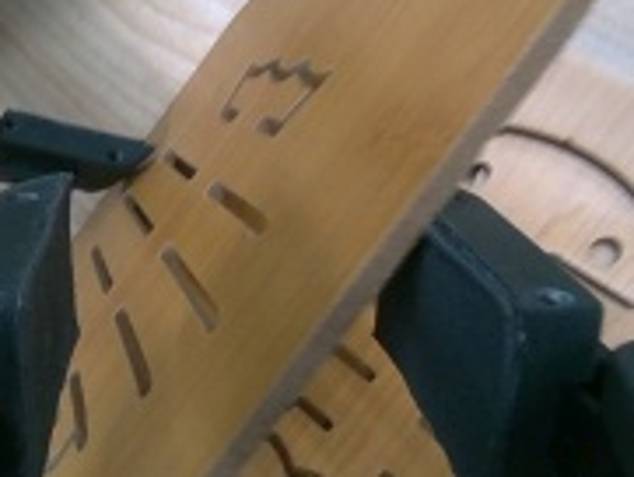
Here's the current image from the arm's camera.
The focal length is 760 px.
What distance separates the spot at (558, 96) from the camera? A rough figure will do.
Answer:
Approx. 18 centimetres.
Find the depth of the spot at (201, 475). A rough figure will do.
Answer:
Approx. 8 centimetres.
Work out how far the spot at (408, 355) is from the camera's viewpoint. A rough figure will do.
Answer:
Approx. 10 centimetres.
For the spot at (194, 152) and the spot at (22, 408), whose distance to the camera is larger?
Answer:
The spot at (194, 152).
